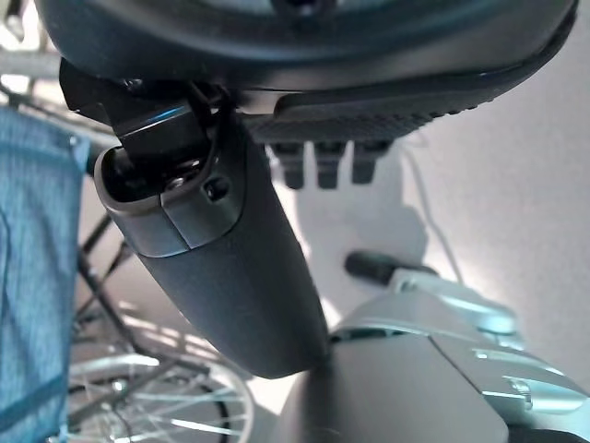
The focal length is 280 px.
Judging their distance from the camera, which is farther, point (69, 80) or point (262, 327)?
point (262, 327)

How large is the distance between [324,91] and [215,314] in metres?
0.062

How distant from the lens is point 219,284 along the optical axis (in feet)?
0.231

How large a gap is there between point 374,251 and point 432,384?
47.9 cm

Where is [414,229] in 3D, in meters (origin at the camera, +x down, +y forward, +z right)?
(-0.004, 0.585, 0.252)

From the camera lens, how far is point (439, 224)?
1.879 feet

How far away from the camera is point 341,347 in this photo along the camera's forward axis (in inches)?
6.63

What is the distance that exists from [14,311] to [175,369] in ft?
1.249

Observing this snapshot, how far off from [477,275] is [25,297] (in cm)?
75.6

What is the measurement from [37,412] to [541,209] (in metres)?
0.904

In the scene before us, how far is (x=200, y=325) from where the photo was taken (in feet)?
0.269

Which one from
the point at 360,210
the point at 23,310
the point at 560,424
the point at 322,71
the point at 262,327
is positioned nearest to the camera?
the point at 322,71

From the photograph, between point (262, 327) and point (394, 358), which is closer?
point (262, 327)

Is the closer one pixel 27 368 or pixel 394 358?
pixel 394 358

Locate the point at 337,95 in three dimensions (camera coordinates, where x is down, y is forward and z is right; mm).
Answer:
(-31, 63, 10)

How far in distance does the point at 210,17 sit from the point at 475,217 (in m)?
0.634

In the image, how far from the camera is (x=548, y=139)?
51.9cm

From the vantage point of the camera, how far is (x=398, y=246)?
23.34 inches

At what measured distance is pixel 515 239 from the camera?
540 mm

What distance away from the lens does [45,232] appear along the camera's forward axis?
0.402m

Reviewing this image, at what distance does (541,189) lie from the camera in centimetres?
52.6

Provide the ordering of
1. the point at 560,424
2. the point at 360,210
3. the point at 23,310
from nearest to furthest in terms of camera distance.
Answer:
the point at 560,424 → the point at 23,310 → the point at 360,210

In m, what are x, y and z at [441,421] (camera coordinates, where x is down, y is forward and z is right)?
(0.082, 0.119, 0.063)
